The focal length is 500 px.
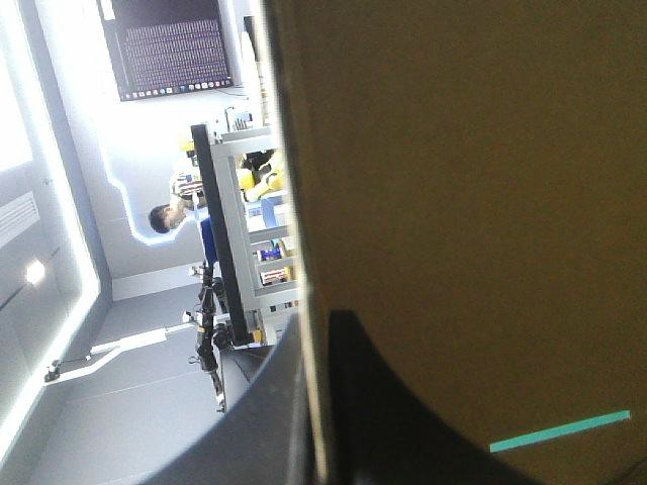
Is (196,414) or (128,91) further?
(128,91)

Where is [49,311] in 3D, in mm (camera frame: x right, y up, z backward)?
(-2177, -760, -4067)

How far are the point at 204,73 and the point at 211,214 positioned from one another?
3363 millimetres

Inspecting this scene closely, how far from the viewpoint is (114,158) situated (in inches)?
189.36

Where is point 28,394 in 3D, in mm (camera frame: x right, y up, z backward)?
(-2019, -1232, -3511)

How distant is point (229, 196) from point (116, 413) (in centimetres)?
254.4

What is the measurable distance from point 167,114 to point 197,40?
2.440 feet

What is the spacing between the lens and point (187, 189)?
2.688 m

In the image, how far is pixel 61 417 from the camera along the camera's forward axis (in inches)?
140.46

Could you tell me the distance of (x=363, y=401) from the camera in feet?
0.259

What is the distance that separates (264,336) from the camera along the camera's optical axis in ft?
6.075

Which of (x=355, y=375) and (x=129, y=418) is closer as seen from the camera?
(x=355, y=375)

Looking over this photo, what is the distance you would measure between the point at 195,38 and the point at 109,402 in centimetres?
316.8

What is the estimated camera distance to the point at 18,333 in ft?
11.890

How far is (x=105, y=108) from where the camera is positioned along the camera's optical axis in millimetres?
4698

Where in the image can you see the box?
[456,202]

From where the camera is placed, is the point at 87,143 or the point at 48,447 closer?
the point at 48,447

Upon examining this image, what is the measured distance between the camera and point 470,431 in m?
0.174
